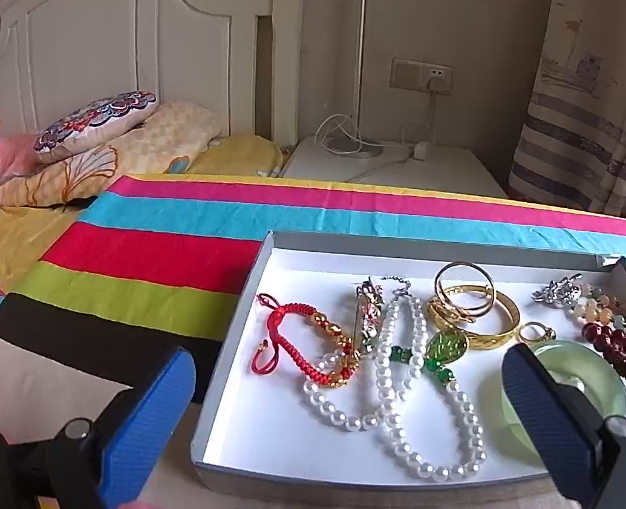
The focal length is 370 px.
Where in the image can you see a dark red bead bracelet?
(617,350)

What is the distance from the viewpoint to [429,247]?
0.830 feet

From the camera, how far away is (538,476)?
0.110 metres

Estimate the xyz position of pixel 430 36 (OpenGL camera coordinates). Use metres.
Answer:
(0.317, 0.614, -0.880)

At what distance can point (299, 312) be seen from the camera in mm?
228

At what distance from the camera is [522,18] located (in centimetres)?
79.0

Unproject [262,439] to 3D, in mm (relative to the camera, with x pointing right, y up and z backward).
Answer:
(-25, -86, -158)

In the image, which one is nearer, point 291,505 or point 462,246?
point 291,505

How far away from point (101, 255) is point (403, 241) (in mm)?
248

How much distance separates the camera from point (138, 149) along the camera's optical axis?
2.503 ft

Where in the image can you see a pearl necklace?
(397,415)

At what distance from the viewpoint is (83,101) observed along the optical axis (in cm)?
105.0

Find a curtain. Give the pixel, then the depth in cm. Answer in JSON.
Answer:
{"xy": [623, 59], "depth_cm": 49.1}

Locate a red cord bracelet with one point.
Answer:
(302,331)

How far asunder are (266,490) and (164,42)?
1173mm

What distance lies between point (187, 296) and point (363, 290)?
0.121 meters

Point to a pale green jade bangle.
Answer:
(593,386)

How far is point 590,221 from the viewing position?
353 millimetres

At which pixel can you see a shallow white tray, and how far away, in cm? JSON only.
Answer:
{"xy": [284, 265], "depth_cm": 26.2}

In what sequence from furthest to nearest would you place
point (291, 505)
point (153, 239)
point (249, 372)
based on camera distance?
1. point (153, 239)
2. point (249, 372)
3. point (291, 505)

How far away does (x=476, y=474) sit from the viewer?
0.449ft

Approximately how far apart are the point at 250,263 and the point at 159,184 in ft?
0.656

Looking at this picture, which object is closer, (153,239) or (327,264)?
(327,264)
